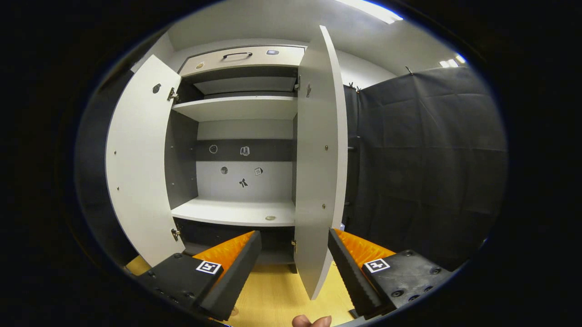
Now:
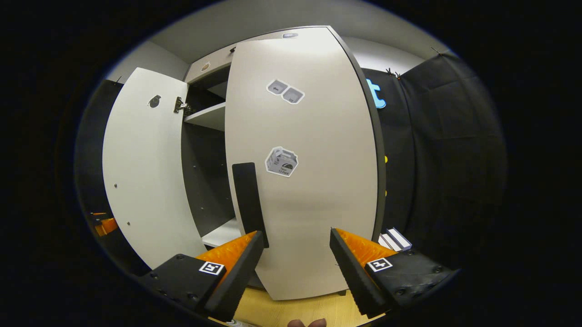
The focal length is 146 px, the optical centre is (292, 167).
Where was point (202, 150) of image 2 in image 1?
[179, 135]
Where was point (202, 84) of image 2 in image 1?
[192, 79]
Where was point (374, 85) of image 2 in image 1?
hidden
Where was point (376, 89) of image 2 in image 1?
hidden
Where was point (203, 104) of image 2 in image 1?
[187, 95]
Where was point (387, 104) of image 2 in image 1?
hidden
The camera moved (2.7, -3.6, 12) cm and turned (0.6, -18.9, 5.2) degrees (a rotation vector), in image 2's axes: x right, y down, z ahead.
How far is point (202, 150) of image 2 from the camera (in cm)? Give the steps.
Match in image 1: (179, 135)
Lens distortion: too large to triangulate
Depth ≈ 44.7 cm
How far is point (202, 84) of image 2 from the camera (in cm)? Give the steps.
Match in image 1: (192, 79)
Lens distortion: too large to triangulate
Depth ≈ 36.7 cm
